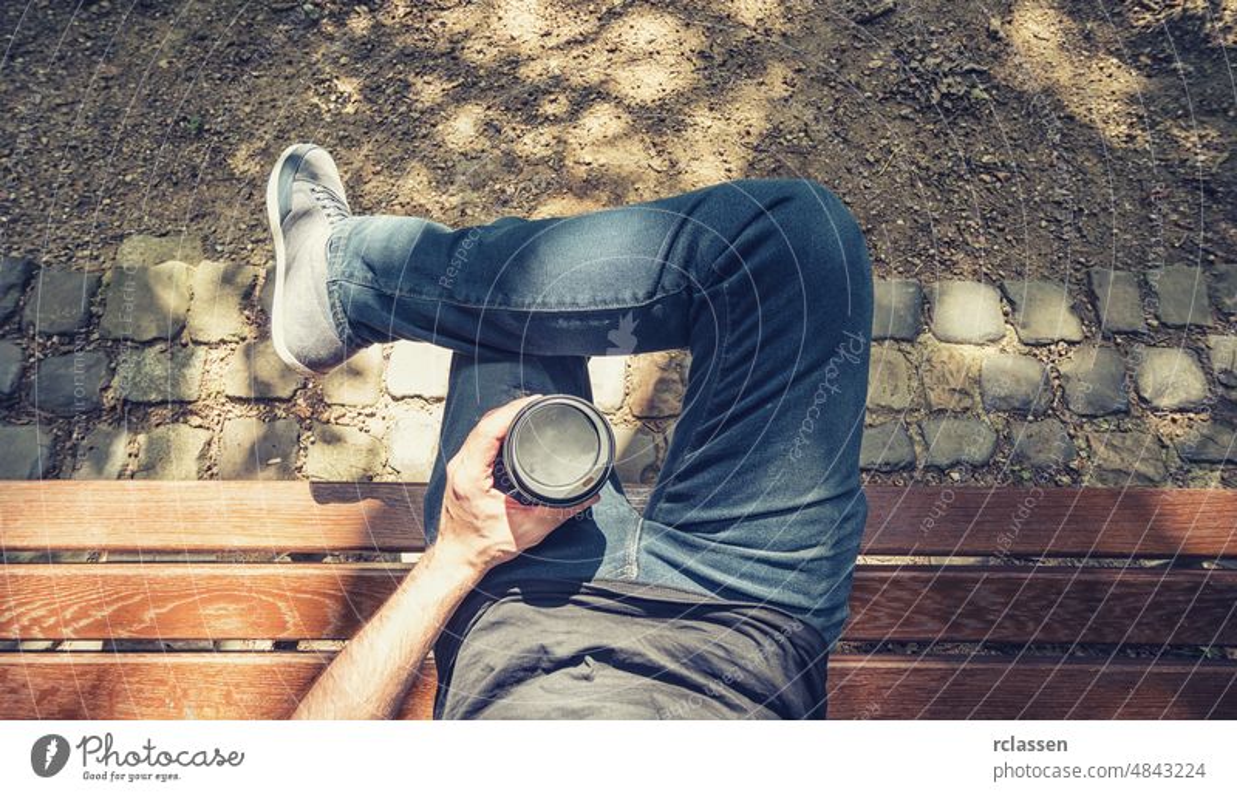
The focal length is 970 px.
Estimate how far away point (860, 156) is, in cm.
130.0
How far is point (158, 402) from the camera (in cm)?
120.8
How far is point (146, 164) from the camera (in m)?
1.29
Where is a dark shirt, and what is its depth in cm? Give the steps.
Location: (623, 657)
Opposite edges: (435, 651), (824, 663)
Size in the image = √((824 − 435)² + (663 − 651)²) = 389 px
Real size ≈ 37.0 cm
Depth = focal length × real size ÷ size in the image = 970 × 37.0 ÷ 389 = 92.3 cm
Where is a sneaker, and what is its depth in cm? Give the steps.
Location: (305, 257)
Opposite edges: (303, 144), (305, 373)
Size in the image = √((305 − 303)² + (373 − 144)²) = 229 px
Real size ≈ 24.9 cm
Depth = focal length × real size ÷ size in the image = 970 × 24.9 ÷ 229 = 105.5 cm
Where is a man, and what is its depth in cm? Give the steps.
Location: (606, 561)
Opposite edges: (319, 149), (824, 710)
Size in the image = √((824 − 319)² + (710 − 149)²) = 755 px
Real size ≈ 72.9 cm
Depth = focal length × real size ÷ size in the image = 970 × 72.9 ÷ 755 = 93.7 cm
